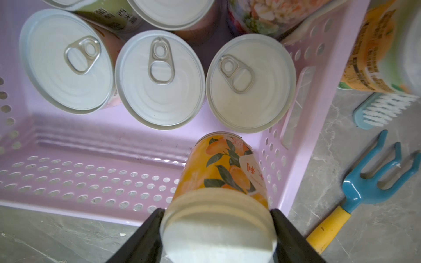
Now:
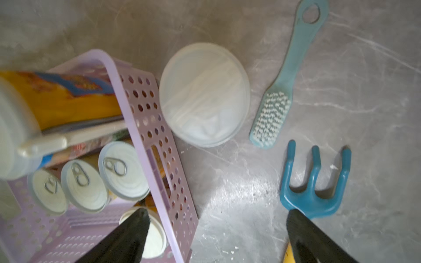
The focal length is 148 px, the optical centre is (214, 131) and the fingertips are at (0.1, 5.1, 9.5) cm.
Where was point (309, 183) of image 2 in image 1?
[378, 173]
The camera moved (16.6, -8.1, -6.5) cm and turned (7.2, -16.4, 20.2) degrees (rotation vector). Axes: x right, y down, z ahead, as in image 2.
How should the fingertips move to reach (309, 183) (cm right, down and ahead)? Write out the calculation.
Match in image 1: (378, 173)
Lens distortion: small
Without the rotation = (378, 173) rotated by (-7.2, 16.4, -20.2) degrees = (543, 117)
Disparity in x = 543 − 309 = 234 px
Pixels from centre = 543 − 214 = 329 px
Depth = (focal length × move right − pixels from centre × move ahead) ÷ disparity = (148 × 16.6 − 329 × (-6.5)) ÷ 234 = (2456.8 − (-2138.5)) ÷ 234 = 4595.3 ÷ 234 = 19.6 cm
Right of the camera ≈ 12.6 cm
Down from the camera ≈ 6.4 cm
From the fingertips = (right, down, depth) − fingertips = (12.6, 6.4, 19.6) − (0.1, 5.1, 9.5) = (12.5, 1.3, 10.1) cm
Is that point where the fingertips would close? no
